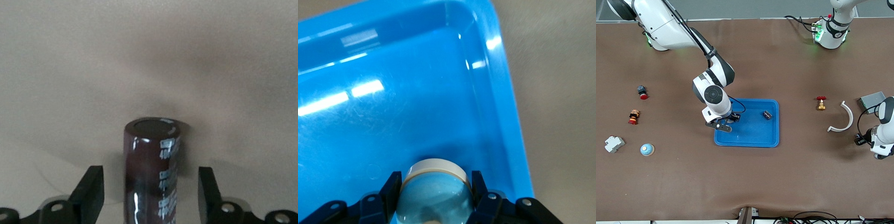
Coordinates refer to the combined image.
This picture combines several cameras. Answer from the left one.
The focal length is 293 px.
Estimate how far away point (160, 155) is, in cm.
14.1
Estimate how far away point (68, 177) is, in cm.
18.3
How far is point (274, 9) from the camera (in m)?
0.145
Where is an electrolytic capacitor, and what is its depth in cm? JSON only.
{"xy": [153, 179], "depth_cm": 14.3}
